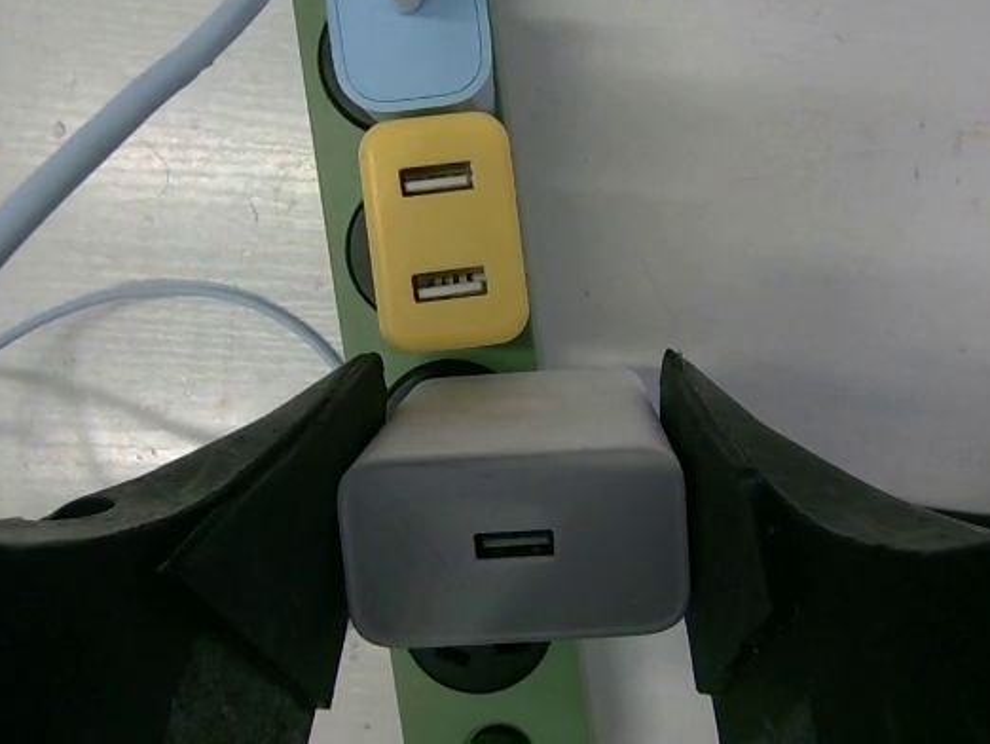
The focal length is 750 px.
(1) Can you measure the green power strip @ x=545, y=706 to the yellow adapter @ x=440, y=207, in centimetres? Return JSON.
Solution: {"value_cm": 12.9}
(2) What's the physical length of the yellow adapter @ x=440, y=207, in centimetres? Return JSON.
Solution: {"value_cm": 3.9}
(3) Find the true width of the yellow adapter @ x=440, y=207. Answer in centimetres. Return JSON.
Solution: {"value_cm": 2.6}
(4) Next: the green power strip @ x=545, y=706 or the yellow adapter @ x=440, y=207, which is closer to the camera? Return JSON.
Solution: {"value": "yellow adapter"}
